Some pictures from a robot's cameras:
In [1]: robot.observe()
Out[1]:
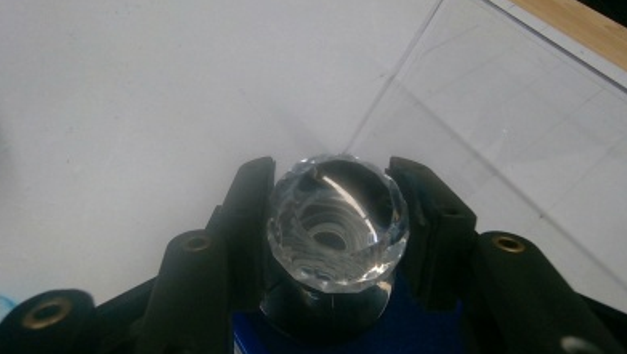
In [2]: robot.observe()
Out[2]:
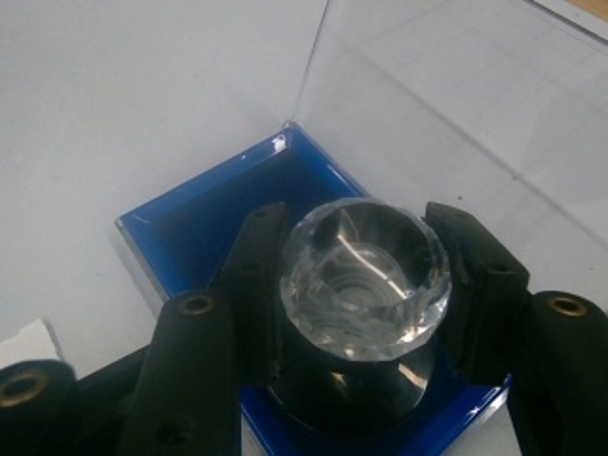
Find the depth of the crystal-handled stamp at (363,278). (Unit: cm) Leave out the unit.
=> 8.6
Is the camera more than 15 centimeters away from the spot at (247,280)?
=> no
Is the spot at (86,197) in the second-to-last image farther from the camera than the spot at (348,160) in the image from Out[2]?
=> no
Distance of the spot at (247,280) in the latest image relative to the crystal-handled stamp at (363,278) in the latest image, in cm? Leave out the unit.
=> 2.4
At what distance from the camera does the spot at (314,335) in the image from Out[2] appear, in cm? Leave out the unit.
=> 8.2
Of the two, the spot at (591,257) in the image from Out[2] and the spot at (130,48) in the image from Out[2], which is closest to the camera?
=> spot at (591,257) in the image from Out[2]
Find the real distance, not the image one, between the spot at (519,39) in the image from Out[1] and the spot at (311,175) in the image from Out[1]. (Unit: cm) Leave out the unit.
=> 25.1
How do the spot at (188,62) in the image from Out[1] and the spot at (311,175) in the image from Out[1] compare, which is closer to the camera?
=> spot at (311,175) in the image from Out[1]
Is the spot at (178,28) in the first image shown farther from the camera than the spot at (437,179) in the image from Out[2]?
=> yes
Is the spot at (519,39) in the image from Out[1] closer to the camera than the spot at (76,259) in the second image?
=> no
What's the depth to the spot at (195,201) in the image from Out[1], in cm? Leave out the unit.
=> 16.5
